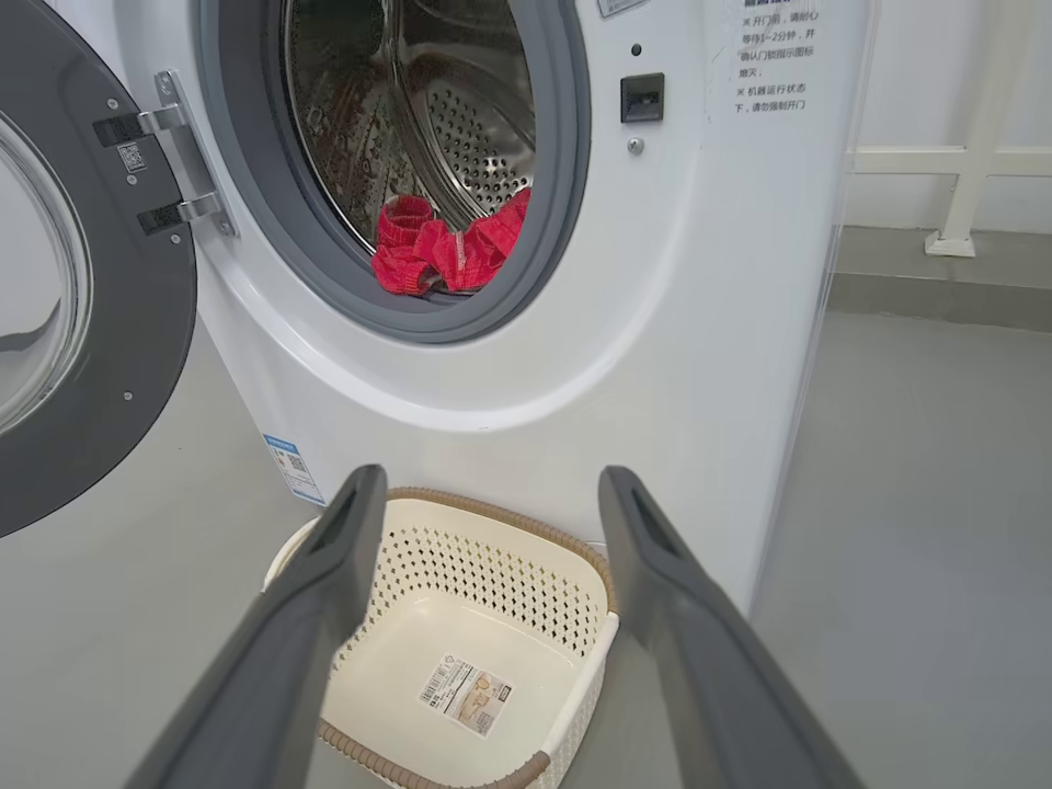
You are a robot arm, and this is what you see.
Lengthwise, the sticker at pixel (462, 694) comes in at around 7.5 cm.
